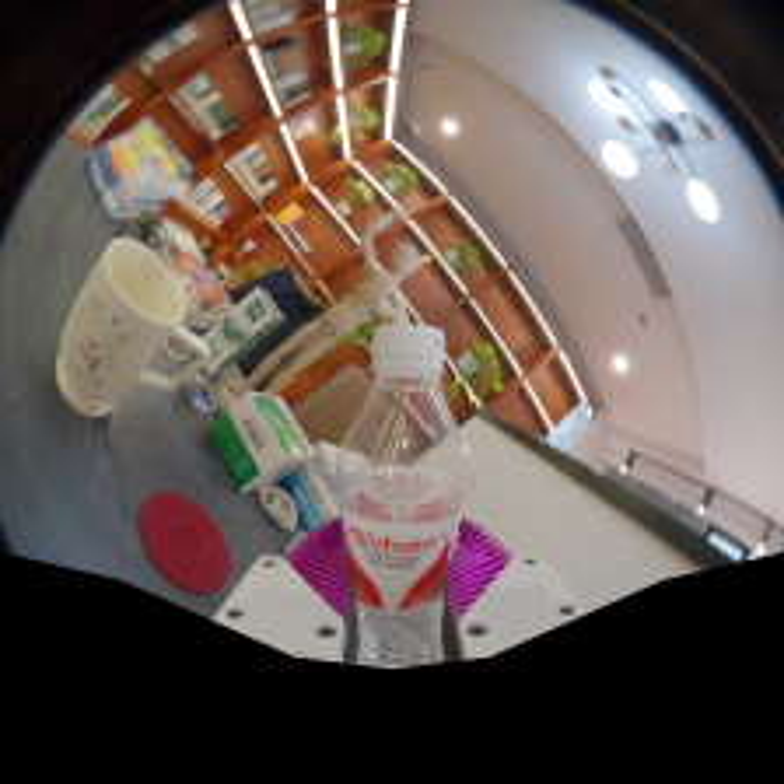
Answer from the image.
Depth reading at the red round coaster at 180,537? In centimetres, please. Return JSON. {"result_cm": 16.9}
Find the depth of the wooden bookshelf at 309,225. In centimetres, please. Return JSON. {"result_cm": 222.6}
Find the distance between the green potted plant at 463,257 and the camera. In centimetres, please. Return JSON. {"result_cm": 214.8}
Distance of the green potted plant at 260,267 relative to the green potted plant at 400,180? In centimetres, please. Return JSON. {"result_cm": 133.4}
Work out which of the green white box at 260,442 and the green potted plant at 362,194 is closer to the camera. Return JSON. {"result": "green white box"}
